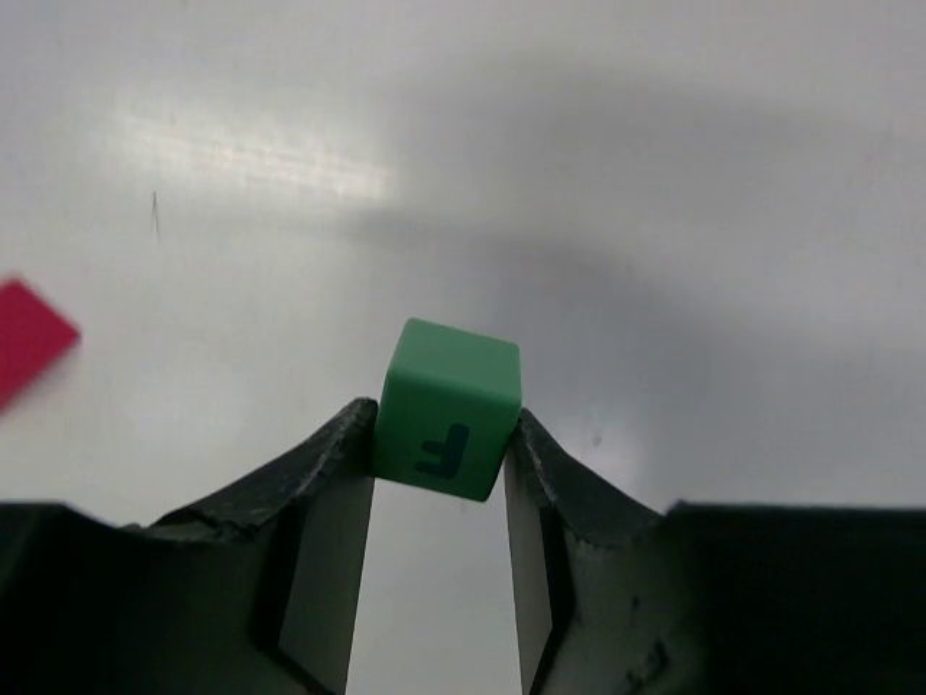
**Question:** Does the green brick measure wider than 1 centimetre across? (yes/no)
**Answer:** yes

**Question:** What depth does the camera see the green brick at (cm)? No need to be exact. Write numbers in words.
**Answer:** twelve centimetres

